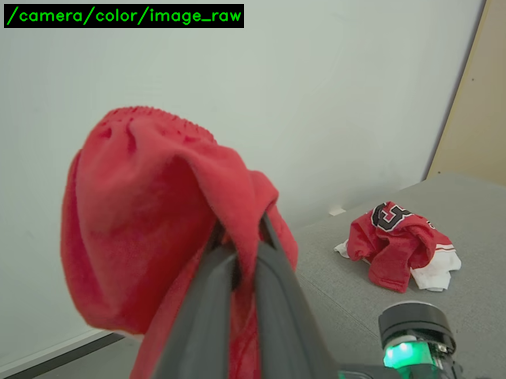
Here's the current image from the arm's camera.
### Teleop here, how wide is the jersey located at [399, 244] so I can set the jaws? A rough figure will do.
About 0.19 m across.

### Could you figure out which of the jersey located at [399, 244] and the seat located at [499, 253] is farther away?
Farther: the seat

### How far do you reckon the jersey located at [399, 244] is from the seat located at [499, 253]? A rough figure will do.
0.31 m or so.

